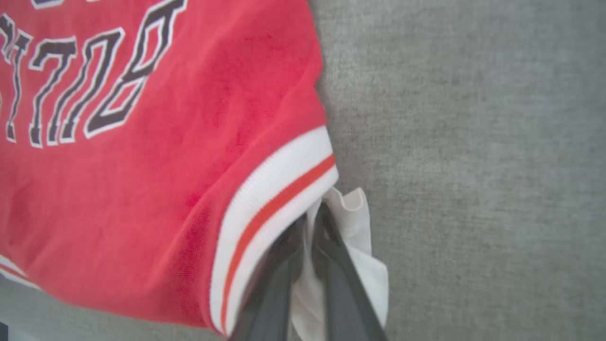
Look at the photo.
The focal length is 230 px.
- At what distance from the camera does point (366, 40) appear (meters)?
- Maybe 0.084 meters.
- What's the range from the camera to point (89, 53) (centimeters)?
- It's 11.2 centimeters away.
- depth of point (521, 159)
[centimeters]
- The camera is 7.3 centimeters from point (521, 159).
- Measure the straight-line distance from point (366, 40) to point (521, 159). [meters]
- I get 0.066 meters.
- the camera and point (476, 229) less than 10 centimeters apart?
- Yes
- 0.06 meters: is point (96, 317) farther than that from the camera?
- Yes
